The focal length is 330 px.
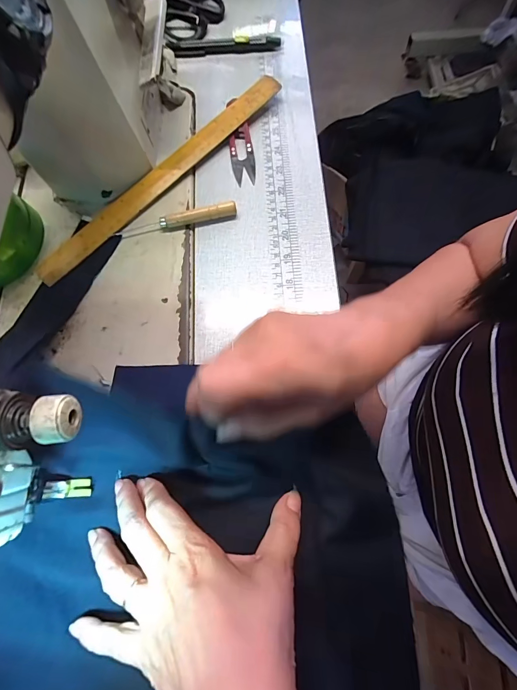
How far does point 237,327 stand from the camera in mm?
283

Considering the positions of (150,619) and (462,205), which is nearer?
(150,619)

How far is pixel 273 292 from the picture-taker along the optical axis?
0.290m

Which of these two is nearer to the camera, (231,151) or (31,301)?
(31,301)

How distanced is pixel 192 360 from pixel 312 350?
13.4cm

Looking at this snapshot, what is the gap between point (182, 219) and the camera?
307mm

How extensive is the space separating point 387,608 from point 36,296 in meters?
0.367

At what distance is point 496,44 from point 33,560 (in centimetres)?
186.4

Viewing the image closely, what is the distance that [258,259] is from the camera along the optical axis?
298mm

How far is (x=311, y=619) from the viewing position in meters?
0.210

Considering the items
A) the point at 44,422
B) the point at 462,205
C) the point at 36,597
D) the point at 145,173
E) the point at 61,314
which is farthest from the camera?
the point at 462,205

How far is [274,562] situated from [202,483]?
0.231 ft

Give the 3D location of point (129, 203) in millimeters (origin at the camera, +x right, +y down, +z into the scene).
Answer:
(-122, -134, 316)

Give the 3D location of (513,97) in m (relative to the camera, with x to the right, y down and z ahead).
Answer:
(0.900, -0.870, 1.172)

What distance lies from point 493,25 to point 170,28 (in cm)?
149.4

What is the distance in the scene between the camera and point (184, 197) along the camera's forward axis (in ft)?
1.066

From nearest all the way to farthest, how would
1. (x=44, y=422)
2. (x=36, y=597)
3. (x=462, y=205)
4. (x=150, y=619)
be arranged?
(x=44, y=422) < (x=150, y=619) < (x=36, y=597) < (x=462, y=205)

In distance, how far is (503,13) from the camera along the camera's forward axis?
1194 mm

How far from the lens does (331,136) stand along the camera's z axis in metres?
0.804

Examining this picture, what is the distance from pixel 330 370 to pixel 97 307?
8.64 inches

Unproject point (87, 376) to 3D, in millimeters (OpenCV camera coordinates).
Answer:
(-139, 26, 271)

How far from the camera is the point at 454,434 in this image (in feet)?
0.852

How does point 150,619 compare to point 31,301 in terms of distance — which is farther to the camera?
point 31,301
